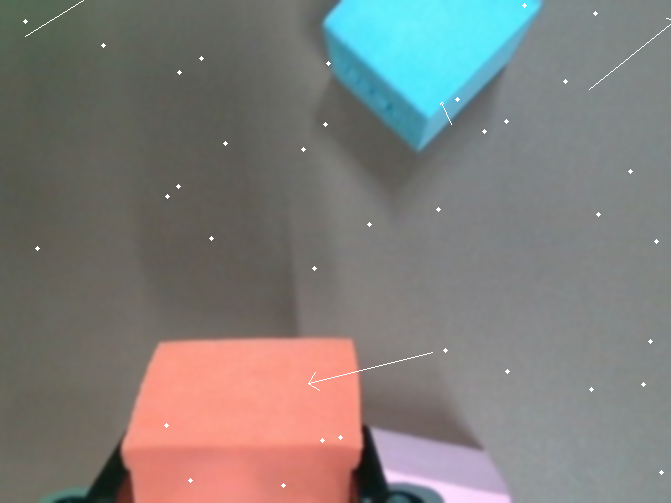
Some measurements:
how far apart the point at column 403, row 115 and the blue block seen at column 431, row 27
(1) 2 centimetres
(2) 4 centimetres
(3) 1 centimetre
2
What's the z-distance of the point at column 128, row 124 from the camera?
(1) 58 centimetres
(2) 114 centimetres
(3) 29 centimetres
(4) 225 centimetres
3
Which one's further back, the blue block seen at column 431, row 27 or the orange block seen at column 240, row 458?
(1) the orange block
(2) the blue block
2
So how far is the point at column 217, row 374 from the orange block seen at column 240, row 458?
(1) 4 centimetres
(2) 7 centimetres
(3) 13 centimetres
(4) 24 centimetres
1
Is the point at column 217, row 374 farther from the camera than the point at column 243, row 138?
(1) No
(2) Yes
1
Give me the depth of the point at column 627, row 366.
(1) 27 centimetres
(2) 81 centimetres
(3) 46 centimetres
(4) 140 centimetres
1
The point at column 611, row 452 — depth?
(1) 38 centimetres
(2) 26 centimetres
2
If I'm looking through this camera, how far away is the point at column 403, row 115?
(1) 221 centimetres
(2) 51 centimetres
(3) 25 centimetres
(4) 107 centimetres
3
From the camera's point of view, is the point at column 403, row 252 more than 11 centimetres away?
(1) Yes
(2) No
1
